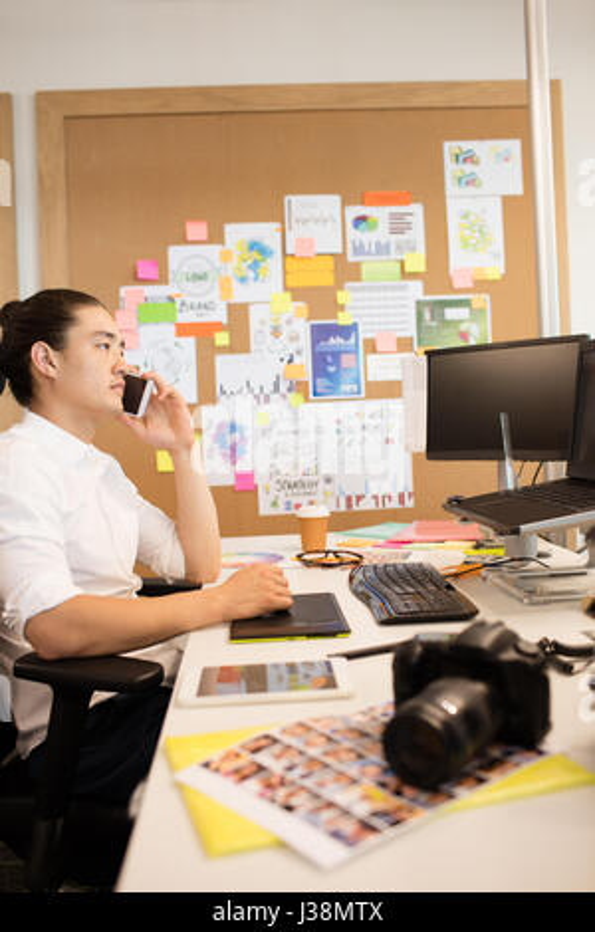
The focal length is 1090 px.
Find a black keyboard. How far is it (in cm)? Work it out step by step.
Position in the image: (409, 593)
Opposite edges: (350, 580), (476, 609)
Size in the image = sqrt((476 - 350)^2 + (609 - 580)^2) = 129 px
Physical size ≈ 23.1 cm
Distance = focal length * physical size / size in the image = 1090 * 23.1 / 129 = 195.2 cm
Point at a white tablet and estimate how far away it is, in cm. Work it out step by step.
Position in the image: (266, 683)
Opposite edges: (179, 691), (346, 677)
Size in the image = sqrt((346 - 179)^2 + (691 - 677)^2) = 168 px
Physical size ≈ 23.4 cm
Distance = focal length * physical size / size in the image = 1090 * 23.4 / 168 = 151.8 cm
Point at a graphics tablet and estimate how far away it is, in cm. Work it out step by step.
Position in the image: (296, 621)
Opposite edges: (231, 633), (342, 613)
Size in the image = sqrt((342 - 231)^2 + (633 - 613)^2) = 113 px
Physical size ≈ 18.9 cm
Distance = focal length * physical size / size in the image = 1090 * 18.9 / 113 = 182.3 cm
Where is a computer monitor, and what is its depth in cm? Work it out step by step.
Position in the image: (502, 391)
Opposite edges: (427, 417), (576, 381)
Size in the image = sqrt((576 - 427)^2 + (417 - 381)^2) = 153 px
Physical size ≈ 35.0 cm
Distance = focal length * physical size / size in the image = 1090 * 35.0 / 153 = 249.3 cm
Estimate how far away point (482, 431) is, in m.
2.563
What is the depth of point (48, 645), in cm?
171.3
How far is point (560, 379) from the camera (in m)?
2.355
